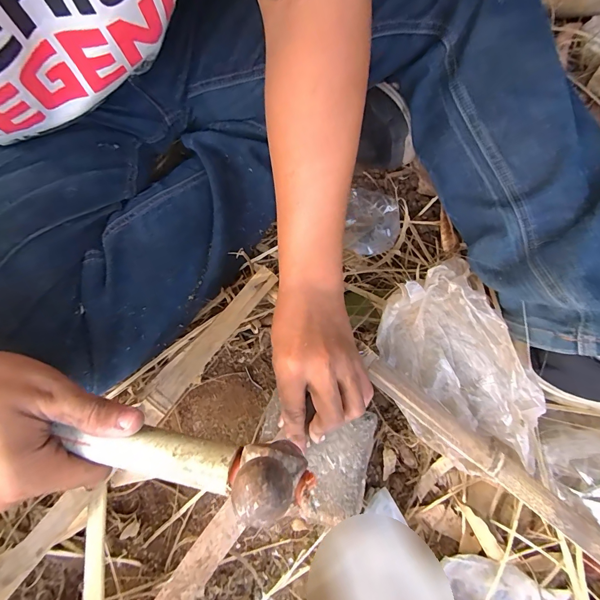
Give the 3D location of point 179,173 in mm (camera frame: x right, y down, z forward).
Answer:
(-135, -142, 390)

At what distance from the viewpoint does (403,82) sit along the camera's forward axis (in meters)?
0.36

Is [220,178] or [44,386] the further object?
[220,178]

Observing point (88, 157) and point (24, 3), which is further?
point (88, 157)

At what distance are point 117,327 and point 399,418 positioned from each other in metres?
0.28

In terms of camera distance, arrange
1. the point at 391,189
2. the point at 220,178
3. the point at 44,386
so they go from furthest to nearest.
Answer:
the point at 391,189
the point at 220,178
the point at 44,386

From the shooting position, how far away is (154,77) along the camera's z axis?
36.6 cm

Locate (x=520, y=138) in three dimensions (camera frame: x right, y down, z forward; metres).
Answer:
(0.200, -0.146, 0.315)

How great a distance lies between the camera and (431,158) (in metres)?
0.37

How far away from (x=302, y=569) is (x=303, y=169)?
35.5 cm

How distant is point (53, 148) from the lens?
31.6cm

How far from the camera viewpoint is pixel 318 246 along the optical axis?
0.946 feet

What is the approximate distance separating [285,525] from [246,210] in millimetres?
341

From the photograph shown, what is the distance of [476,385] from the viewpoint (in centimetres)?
34.9

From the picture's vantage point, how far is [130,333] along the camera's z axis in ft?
1.01

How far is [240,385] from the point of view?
37.9cm

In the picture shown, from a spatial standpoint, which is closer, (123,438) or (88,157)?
(123,438)

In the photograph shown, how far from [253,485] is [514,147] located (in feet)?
1.16

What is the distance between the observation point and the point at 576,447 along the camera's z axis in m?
0.33

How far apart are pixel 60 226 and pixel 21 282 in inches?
2.19

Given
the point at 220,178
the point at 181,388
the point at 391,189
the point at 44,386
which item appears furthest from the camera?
the point at 391,189

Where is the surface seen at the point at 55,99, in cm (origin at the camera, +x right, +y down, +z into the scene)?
(-18.4, -15.1, 26.1)

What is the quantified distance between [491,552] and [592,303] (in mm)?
236
